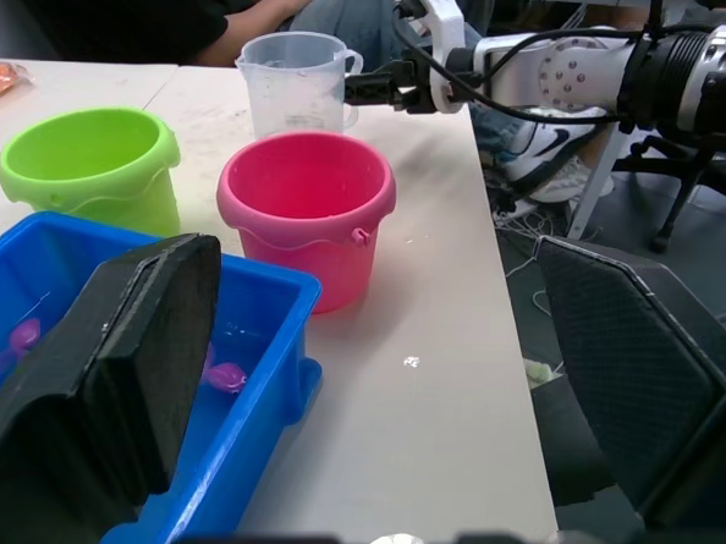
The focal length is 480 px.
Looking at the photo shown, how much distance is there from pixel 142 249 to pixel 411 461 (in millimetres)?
207

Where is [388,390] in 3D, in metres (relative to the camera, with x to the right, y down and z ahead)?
(0.015, 0.069, 0.281)

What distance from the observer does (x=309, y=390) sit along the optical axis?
0.272 metres

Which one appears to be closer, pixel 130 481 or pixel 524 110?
pixel 130 481

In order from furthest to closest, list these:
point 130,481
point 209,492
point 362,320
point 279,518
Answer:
point 362,320, point 279,518, point 209,492, point 130,481

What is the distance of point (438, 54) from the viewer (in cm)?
40.3

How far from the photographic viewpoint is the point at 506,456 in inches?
9.91

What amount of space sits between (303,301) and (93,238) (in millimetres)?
142

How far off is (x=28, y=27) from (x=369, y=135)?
28.72 inches

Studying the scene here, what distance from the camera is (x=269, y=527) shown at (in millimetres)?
222

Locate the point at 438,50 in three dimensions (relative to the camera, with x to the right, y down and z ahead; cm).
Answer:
(6.3, -18.4, 40.2)

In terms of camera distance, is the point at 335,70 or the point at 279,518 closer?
the point at 279,518

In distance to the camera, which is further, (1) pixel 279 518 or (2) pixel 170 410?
(1) pixel 279 518

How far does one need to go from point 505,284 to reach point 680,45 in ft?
0.620

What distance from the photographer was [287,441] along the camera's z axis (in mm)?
256

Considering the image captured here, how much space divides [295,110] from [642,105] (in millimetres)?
263

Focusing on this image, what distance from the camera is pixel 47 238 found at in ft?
0.944

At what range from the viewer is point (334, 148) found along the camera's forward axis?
33.8 cm

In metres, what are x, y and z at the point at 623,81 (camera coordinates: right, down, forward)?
(0.180, -0.131, 0.333)

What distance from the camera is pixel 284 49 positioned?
45.4 cm

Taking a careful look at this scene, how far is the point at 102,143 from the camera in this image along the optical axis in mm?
365

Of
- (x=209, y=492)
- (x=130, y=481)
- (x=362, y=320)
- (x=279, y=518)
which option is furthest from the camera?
(x=362, y=320)

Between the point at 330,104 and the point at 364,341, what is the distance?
0.218 metres
